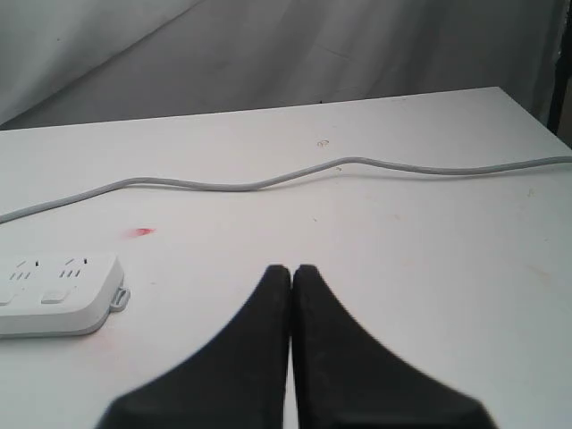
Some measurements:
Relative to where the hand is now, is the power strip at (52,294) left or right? Looks like left.
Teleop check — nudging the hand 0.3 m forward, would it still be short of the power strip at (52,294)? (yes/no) No
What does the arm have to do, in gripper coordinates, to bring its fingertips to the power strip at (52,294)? Move the gripper 0.176 m left, 0.115 m down and 0.191 m forward.
